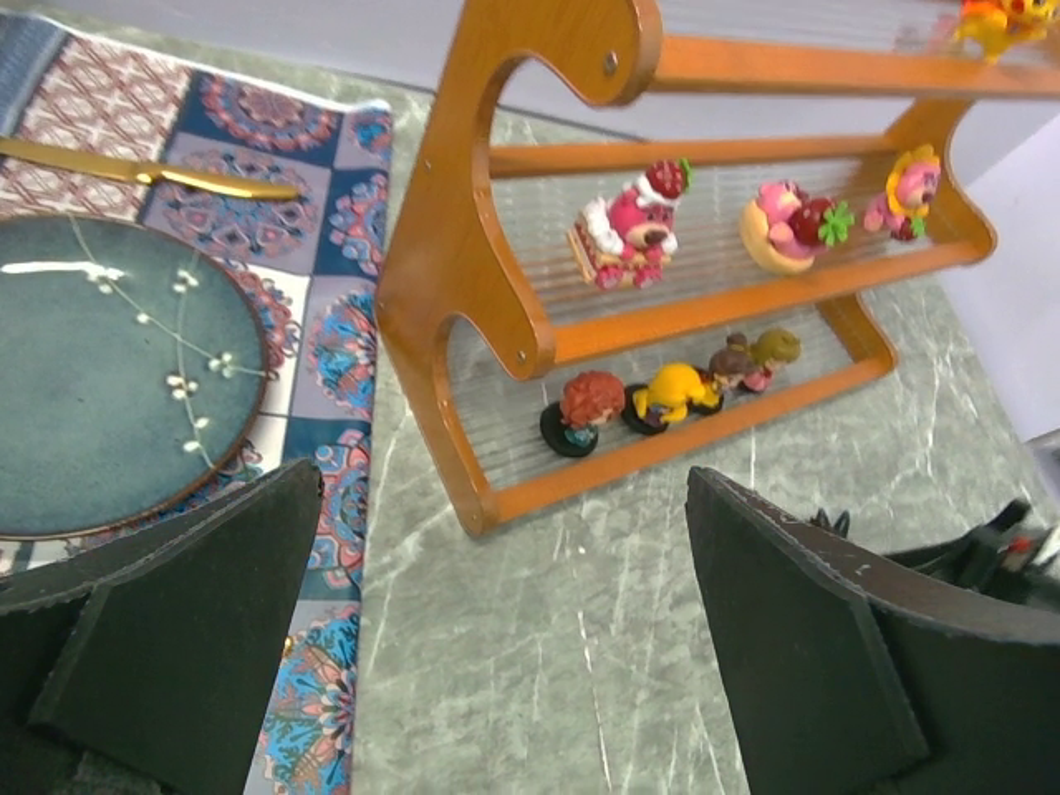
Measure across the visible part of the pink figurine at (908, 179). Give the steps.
Actual size ≈ 6.5 cm
Edges: (891, 234), (918, 147)
Apparent size = sqrt((918 - 891)^2 + (234 - 147)^2) = 91 px
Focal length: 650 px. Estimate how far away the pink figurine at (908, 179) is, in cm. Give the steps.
Distance from the camera = focal length * actual size / apparent size = 650 * 6.5 / 91 = 46.4 cm
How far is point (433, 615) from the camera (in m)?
0.400
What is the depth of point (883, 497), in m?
0.603
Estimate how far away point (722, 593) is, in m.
0.121
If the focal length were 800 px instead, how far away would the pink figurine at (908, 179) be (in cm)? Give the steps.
Distance from the camera = focal length * actual size / apparent size = 800 * 6.5 / 91 = 57.1 cm
